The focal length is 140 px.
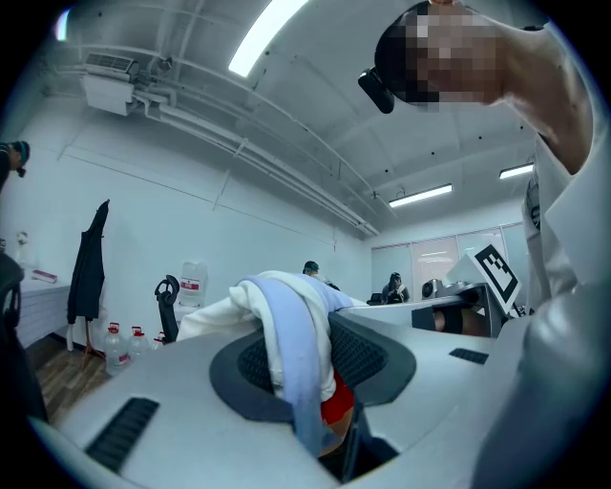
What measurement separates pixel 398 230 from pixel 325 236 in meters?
1.979

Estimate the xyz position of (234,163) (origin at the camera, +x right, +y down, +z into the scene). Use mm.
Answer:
(-1073, -1176, 1875)

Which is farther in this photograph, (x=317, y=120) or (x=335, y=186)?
(x=335, y=186)

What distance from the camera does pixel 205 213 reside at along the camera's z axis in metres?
1.548

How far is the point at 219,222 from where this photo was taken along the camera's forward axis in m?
1.651

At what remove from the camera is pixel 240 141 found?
137.0 centimetres

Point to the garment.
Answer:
[286, 325]

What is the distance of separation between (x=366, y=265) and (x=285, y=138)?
3.396 meters

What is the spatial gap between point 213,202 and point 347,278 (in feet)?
9.804

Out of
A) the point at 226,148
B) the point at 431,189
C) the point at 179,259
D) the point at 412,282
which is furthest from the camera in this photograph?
the point at 412,282

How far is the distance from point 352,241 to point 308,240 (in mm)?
1541

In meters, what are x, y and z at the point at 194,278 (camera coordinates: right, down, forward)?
(-1.113, 0.361, 1.204)

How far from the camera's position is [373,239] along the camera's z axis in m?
3.761

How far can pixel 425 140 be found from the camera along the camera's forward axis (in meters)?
1.794

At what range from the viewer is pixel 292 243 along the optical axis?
93.72 inches

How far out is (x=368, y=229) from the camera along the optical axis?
3.464 m

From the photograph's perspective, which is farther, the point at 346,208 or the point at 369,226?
the point at 369,226

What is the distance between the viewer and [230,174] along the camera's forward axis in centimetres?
182.4
